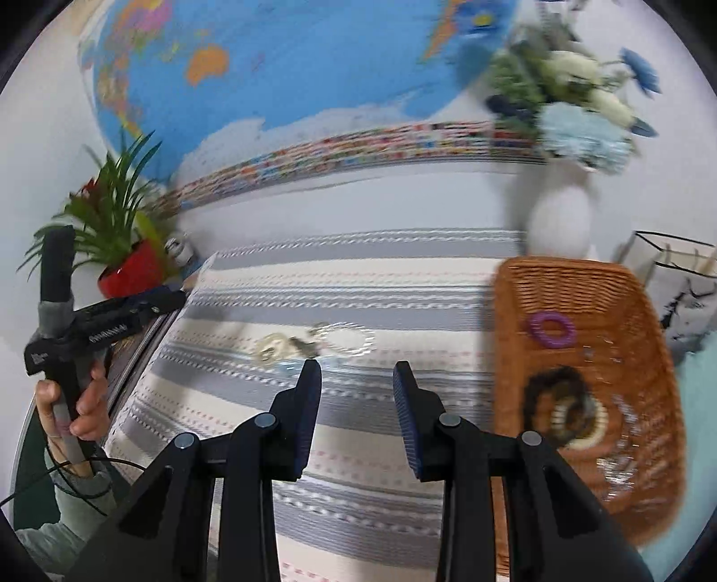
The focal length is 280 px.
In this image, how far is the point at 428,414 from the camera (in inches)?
3.25

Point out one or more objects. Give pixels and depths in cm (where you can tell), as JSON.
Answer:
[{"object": "wicker basket", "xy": [511, 314], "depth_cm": 21.5}, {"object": "dark fuzzy band", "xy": [537, 390]}, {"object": "clear beaded bracelet", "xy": [350, 338]}, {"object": "white vase", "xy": [560, 220], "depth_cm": 24.2}, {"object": "purple coil ring", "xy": [551, 329]}]

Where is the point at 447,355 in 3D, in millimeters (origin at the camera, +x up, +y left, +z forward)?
(-61, -95, 277)

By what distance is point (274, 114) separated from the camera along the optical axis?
0.33 m

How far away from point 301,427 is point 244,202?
48.3 centimetres

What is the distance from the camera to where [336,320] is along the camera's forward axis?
0.35 meters

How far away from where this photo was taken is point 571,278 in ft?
0.78

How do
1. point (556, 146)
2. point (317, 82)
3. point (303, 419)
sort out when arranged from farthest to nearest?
point (317, 82), point (556, 146), point (303, 419)

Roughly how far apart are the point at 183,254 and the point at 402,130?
538 millimetres

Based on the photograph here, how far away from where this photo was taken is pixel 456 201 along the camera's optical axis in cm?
37.7

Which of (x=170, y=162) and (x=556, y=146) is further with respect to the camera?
(x=170, y=162)

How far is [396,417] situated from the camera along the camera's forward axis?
0.24 metres

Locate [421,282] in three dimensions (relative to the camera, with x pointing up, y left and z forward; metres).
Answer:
(0.020, -0.085, 0.360)

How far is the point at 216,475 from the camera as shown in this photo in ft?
0.21

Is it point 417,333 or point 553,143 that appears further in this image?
point 417,333

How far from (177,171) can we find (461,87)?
530 mm

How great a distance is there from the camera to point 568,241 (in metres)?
0.25

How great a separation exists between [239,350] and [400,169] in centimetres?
34.3
